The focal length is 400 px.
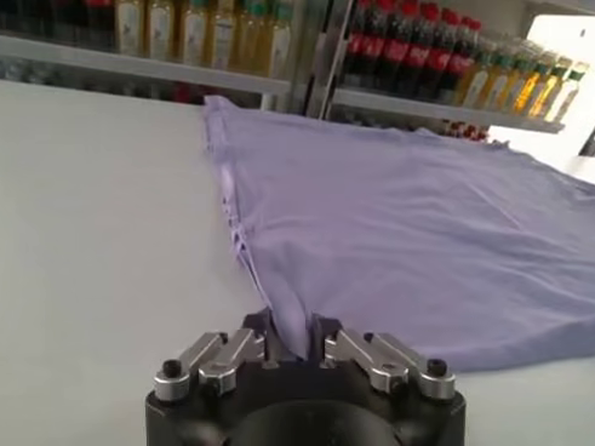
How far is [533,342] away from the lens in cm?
28.3

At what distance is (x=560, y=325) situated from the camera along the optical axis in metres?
0.297

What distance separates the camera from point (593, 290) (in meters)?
0.340

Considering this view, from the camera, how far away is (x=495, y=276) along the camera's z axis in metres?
0.315
